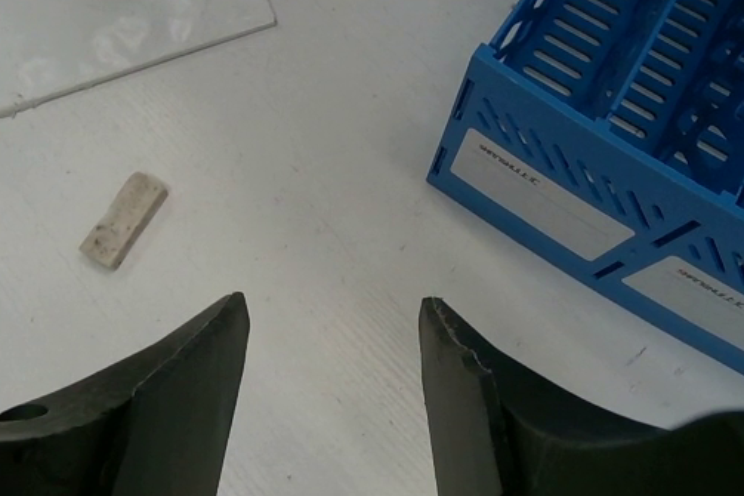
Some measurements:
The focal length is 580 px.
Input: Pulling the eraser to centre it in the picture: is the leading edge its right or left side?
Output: Right.
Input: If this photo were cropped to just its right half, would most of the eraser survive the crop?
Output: No.
